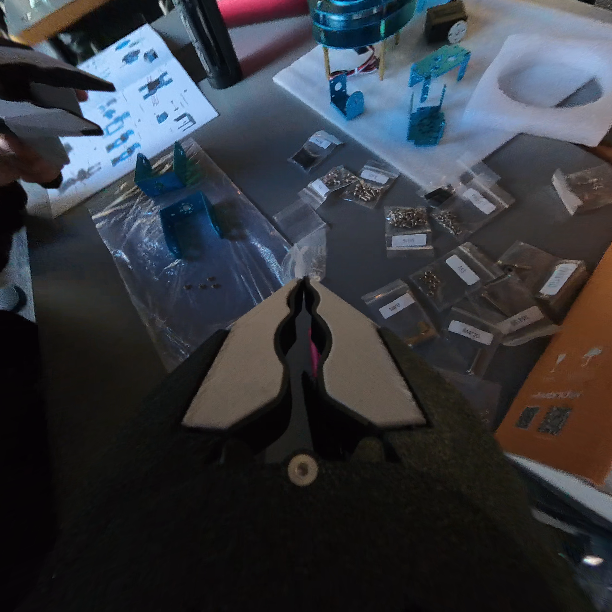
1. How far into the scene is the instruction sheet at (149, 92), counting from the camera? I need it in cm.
I'd say 43.3 centimetres.
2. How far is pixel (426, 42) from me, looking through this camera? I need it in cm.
Looks like 33.1 centimetres.
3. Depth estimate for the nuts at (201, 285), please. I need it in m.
Close to 0.276 metres.
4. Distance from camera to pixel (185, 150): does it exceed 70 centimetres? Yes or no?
no
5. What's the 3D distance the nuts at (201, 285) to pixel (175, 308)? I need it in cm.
About 3.7 centimetres, straight-line.
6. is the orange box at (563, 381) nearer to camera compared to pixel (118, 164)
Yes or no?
yes
